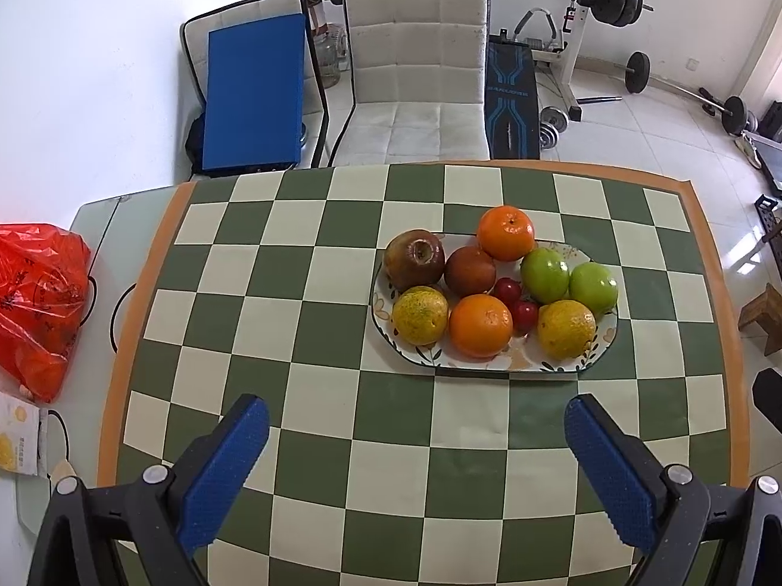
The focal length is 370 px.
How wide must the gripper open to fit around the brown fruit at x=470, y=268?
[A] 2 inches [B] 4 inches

[A] 2 inches

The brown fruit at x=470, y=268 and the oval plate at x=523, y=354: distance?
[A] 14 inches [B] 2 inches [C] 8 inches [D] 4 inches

[D] 4 inches

